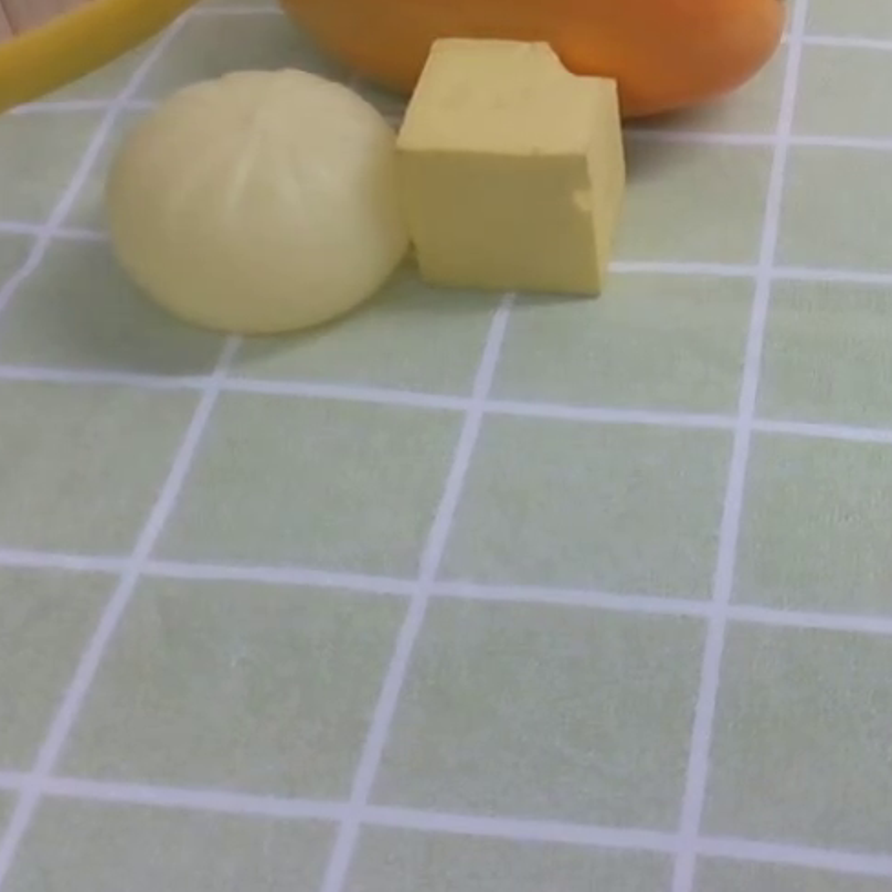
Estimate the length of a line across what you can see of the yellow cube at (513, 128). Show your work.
Physical size ≈ 4.5 cm
Edge pixels: (504, 288), (518, 42)
Size in the image = √((518 − 504)² + (288 − 42)²) = 246 px
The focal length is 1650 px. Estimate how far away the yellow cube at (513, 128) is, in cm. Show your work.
Distance = focal length × physical size / size in the image = 1650 × 4.5 / 246 = 30.2 cm
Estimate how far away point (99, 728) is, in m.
0.244
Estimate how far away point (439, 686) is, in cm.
24.6
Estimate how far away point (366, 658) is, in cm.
25.0
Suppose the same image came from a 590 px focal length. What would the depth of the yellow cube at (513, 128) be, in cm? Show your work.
Distance = focal length × physical size / size in the image = 590 × 4.5 / 246 = 10.8 cm
